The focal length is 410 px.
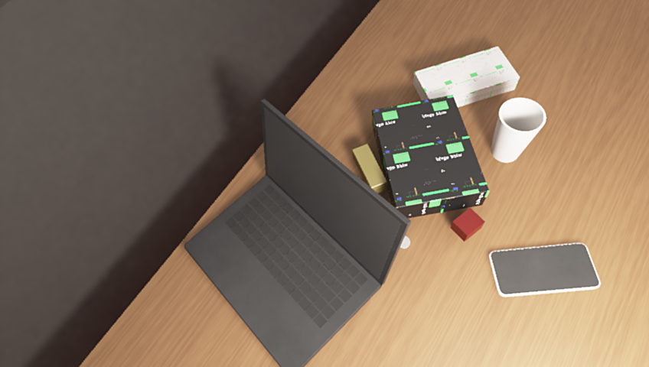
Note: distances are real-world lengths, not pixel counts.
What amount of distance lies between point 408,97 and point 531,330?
492mm

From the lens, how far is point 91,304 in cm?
87.1

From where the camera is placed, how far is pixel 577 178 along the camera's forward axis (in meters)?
0.73

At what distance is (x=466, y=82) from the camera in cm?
81.5

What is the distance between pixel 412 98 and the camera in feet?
2.83

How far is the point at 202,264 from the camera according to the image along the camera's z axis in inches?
28.89

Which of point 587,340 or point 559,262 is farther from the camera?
point 559,262

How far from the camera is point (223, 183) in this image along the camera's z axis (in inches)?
42.61

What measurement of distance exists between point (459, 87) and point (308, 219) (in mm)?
399

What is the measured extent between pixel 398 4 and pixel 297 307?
75.5 centimetres

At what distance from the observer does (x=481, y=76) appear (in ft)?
2.69

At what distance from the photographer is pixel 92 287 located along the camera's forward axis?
0.85 m

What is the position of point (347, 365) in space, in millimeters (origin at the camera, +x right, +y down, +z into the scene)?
(36, 283, 638)

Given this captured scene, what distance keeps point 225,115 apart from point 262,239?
0.36 m

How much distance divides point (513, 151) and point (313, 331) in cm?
46.4

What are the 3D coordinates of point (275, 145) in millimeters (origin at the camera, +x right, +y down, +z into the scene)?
(-85, -65, 703)

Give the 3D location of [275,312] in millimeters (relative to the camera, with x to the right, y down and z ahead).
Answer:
(-82, 214, 678)

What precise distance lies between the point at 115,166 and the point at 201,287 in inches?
10.93

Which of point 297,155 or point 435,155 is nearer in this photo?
point 297,155

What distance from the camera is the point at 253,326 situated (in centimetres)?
67.2

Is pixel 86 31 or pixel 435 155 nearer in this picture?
pixel 86 31
